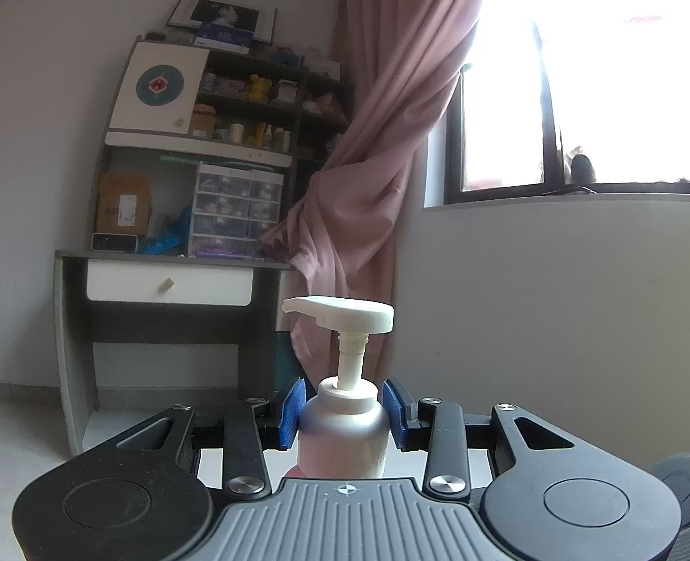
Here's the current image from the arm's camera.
> Check whether the distance from the camera to the pink curtain at [366, 170] exceeds 200 cm. Write 1 for yes and 0 for no.
0
> Distance from the white pump bottle at [343, 437] to the pink curtain at [366, 170]? Measure in cm. Number only.
123
> What's the camera's distance to the white drawer at [169, 282]? Measure in cm. Number only.
99
> Can you tell me which is farther away, the white pump bottle at [343, 437] or the point at [84, 378]?
point at [84, 378]
> depth check: the point at [181, 130] beyond the point at [579, 58]? Write 1 for yes and 0 for no.
1
> depth from camera for the point at [512, 83]
Measure in cm. Number only.
99
> How much farther than the point at [599, 418] is the point at [341, 113] from the camera? Measure in cm. Number only.
101
